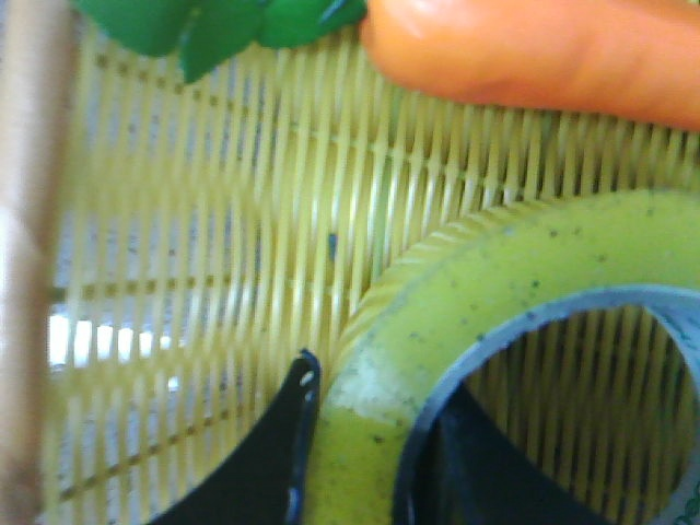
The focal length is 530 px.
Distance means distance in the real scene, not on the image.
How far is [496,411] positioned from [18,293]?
0.416ft

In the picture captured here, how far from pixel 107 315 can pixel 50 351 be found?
0.044ft

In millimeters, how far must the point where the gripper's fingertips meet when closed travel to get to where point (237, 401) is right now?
51

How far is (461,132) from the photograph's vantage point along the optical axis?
0.162 meters

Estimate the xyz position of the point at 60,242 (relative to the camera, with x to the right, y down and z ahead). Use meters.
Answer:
(-0.058, -0.002, 0.107)

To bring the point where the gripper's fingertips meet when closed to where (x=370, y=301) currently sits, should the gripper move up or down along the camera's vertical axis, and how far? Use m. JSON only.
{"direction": "up", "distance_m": 0.022}

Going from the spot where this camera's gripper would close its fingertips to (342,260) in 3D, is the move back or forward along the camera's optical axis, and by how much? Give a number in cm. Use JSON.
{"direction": "forward", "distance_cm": 4.3}

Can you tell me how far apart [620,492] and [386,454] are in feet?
0.365

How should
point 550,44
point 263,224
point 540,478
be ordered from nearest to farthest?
point 540,478
point 550,44
point 263,224

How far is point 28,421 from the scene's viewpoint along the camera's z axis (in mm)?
106

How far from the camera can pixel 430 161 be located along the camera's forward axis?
161 millimetres

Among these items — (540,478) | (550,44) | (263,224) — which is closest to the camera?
(540,478)

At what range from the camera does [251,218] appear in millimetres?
152

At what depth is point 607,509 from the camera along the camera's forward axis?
0.520ft

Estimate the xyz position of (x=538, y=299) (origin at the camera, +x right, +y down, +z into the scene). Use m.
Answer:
(0.028, 0.007, 0.081)

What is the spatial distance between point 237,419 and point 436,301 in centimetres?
9.4

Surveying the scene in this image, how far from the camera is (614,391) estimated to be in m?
0.159

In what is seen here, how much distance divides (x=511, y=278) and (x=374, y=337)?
0.074ft

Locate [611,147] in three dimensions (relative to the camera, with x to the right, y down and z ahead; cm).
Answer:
(7.7, -3.1, 16.1)

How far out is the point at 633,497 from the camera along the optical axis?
0.158 meters

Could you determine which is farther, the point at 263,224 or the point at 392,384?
the point at 263,224

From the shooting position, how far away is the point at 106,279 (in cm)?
11.7

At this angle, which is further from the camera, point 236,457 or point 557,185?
point 557,185

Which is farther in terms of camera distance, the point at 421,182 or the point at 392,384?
the point at 421,182

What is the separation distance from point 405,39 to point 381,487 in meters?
0.100

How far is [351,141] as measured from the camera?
161 millimetres

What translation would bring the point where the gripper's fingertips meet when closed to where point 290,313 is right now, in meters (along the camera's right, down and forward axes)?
(-0.020, -0.013, 0.041)
